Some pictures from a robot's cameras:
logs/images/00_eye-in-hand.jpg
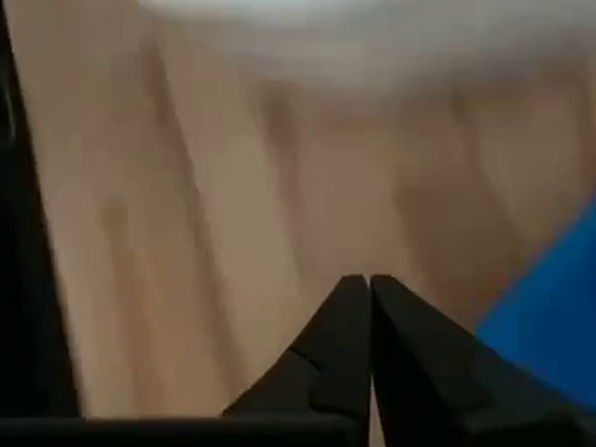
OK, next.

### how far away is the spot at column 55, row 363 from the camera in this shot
about 30.5 cm

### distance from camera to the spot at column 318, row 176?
about 25.8 cm

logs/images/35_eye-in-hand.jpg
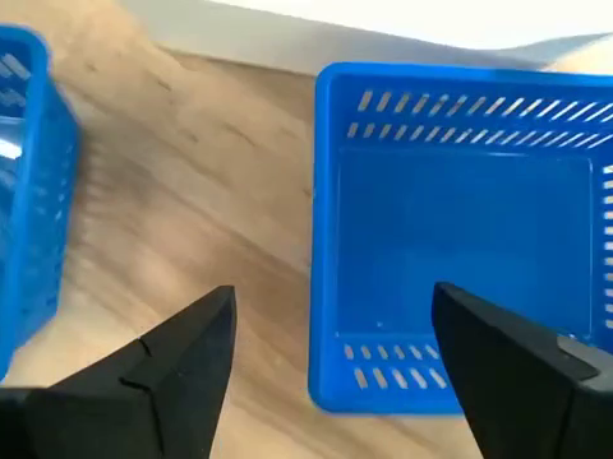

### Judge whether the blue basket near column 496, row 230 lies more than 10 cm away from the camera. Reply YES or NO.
YES

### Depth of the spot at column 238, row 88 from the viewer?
about 19.5 cm

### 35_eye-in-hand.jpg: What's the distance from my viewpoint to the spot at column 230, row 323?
about 9.4 cm

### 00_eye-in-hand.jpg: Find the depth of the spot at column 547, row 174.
about 22.1 cm

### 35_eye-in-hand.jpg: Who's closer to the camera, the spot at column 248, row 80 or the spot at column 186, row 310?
the spot at column 186, row 310

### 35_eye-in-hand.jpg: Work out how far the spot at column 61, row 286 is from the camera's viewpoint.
about 18.2 cm

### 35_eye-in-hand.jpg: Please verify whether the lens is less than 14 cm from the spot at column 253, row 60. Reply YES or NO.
NO

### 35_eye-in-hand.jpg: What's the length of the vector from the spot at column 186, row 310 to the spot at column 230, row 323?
about 1.2 cm

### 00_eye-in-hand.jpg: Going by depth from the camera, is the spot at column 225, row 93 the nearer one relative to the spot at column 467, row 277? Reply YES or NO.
NO

